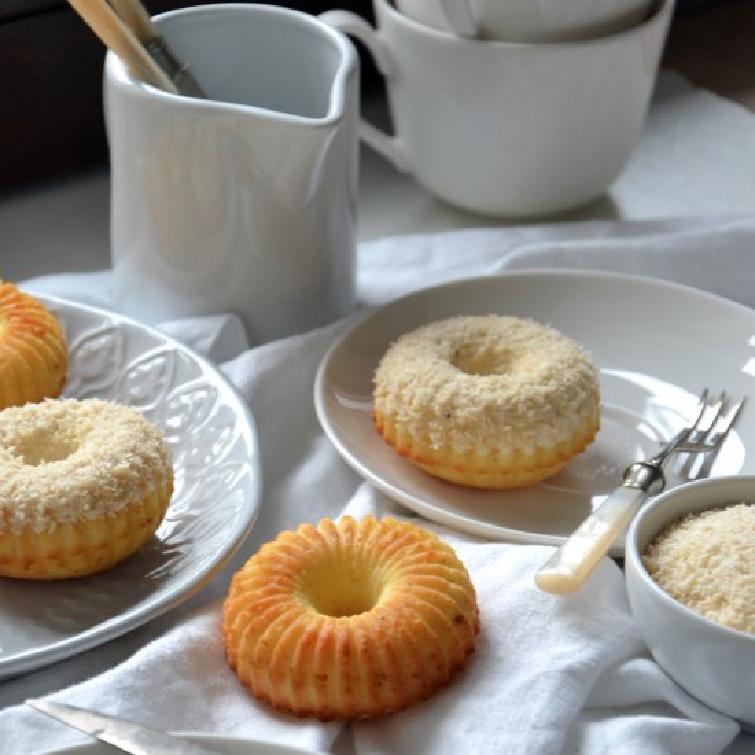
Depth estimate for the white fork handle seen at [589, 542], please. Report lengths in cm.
64.3 centimeters
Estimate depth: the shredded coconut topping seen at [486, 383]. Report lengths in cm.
70.9 centimeters
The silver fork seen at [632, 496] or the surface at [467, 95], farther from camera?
the surface at [467, 95]
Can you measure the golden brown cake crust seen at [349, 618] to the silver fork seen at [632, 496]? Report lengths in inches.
4.2 inches
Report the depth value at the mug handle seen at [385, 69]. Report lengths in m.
0.880 meters
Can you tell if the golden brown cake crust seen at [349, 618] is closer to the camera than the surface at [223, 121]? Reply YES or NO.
YES
